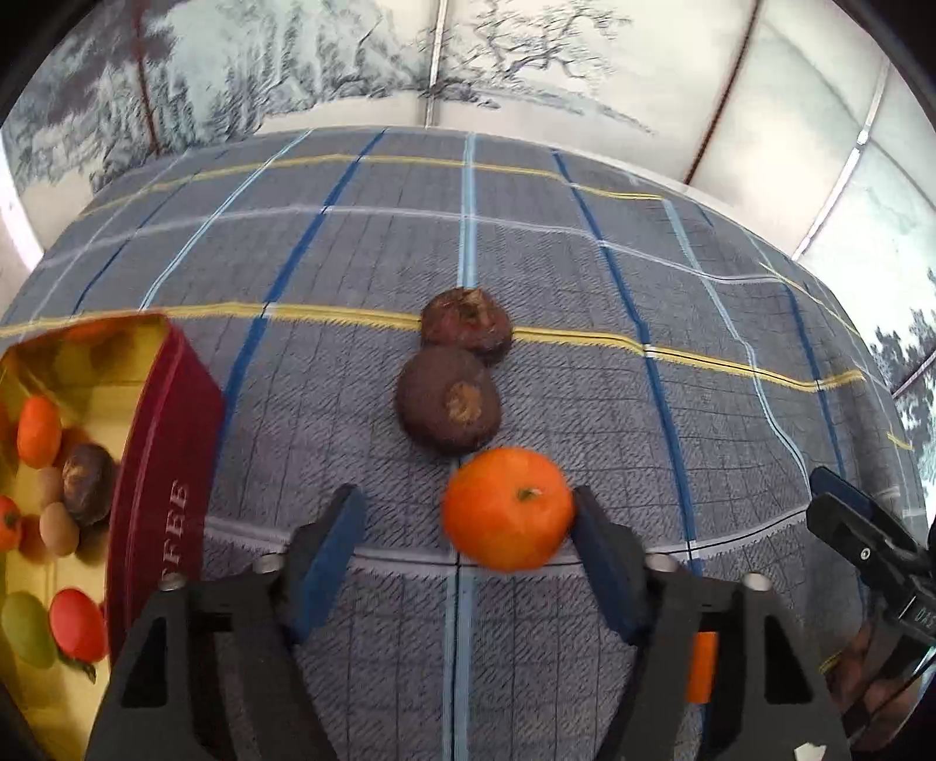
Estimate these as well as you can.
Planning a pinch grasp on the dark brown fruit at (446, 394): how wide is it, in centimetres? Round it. Maybe 4 cm.
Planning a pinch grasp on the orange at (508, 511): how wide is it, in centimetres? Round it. Maybe 4 cm.
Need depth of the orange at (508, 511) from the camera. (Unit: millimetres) The depth is 96 mm.
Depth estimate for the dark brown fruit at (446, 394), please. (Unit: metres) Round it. 0.12 m.
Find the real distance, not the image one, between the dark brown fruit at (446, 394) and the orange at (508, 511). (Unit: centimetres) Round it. I'd say 4 cm.
